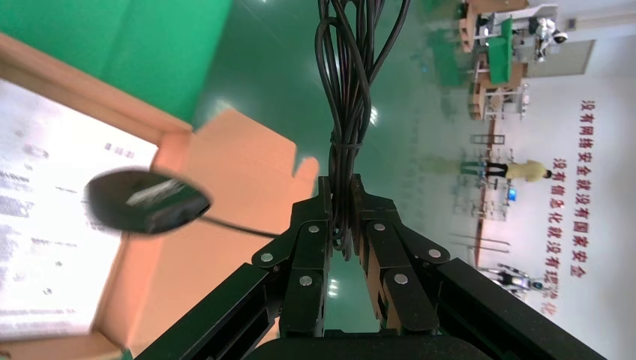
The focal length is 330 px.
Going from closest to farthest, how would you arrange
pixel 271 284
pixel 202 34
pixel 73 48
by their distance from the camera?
1. pixel 271 284
2. pixel 73 48
3. pixel 202 34

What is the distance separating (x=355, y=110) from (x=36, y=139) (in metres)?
0.317

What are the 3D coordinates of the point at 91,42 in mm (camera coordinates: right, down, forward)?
(-231, -142, 326)

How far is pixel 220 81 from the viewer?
0.468 m

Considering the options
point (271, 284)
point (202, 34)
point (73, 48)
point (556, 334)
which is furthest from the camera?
point (202, 34)

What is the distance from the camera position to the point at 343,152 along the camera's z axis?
0.135m

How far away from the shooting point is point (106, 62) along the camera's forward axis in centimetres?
34.0

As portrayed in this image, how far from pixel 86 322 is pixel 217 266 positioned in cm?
14.3

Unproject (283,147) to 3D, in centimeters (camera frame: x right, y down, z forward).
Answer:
(-5.4, -5.4, 48.8)

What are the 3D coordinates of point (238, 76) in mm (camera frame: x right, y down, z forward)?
(-124, -163, 497)

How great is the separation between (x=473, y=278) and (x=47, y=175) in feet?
1.200

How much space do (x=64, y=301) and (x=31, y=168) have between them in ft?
0.440

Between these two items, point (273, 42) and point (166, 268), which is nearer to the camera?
point (166, 268)

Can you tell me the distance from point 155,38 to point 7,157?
196mm

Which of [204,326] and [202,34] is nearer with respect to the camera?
[204,326]

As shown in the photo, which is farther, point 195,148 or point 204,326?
point 195,148

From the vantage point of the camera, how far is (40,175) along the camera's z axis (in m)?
0.297

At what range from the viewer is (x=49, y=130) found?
30.0 cm

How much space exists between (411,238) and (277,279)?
0.045 m

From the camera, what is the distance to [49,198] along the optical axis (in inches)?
11.99

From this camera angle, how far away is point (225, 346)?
7.9 centimetres

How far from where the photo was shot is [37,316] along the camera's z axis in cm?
30.5

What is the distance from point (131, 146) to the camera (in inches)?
14.39
